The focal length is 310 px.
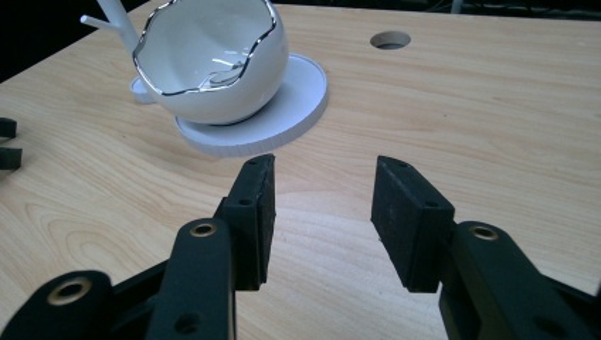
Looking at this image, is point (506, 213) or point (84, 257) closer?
point (506, 213)

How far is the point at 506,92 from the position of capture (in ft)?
0.955

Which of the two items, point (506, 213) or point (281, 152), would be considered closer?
point (506, 213)

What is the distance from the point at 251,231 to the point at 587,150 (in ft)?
0.929

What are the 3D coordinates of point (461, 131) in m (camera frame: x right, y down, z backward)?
(0.141, -0.034, -0.268)

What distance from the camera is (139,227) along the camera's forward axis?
0.253 metres

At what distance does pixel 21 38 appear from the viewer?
2.353 ft

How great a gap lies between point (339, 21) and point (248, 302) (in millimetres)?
402

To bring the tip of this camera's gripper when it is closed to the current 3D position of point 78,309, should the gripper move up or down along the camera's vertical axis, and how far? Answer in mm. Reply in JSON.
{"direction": "down", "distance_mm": 17}

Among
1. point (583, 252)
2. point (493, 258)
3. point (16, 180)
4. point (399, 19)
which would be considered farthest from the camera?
point (399, 19)

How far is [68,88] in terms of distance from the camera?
44.3 centimetres

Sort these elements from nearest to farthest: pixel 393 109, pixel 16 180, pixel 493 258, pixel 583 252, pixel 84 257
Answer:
pixel 493 258, pixel 583 252, pixel 84 257, pixel 393 109, pixel 16 180

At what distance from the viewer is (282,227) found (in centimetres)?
23.1

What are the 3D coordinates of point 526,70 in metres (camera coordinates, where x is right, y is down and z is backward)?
(0.230, -0.101, -0.310)

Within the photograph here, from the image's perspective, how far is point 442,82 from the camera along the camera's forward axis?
1.036 ft

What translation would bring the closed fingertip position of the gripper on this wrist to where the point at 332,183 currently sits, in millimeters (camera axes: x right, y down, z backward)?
(18, 5, -139)

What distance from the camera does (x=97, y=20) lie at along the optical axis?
0.984 feet

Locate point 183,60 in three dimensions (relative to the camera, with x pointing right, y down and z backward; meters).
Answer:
(-0.120, -0.113, -0.316)

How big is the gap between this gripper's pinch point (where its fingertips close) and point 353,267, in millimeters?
111

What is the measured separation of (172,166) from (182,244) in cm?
25.1

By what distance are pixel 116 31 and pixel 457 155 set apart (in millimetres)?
361

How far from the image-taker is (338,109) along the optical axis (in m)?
0.313

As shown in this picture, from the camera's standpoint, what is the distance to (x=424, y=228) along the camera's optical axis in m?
0.074

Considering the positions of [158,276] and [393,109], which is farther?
[393,109]

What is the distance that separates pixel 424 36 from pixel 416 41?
0.017 m

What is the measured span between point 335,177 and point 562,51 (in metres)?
0.286

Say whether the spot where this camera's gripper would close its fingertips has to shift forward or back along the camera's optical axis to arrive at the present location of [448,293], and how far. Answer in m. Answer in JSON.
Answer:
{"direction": "back", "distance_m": 0.041}
